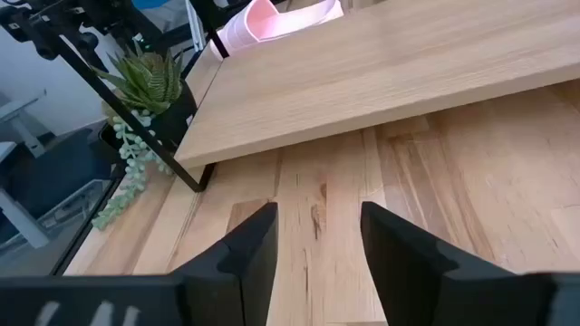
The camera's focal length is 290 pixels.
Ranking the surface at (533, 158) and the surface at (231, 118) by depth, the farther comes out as the surface at (231, 118).
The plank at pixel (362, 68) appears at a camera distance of 26.1 cm.
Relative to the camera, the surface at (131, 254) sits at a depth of 27.4 cm.
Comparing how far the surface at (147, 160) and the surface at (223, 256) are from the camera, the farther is the surface at (147, 160).
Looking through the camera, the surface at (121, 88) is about 29.2 cm away.
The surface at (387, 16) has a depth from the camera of 31.0 cm.
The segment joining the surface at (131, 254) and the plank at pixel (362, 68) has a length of 27.3 cm.
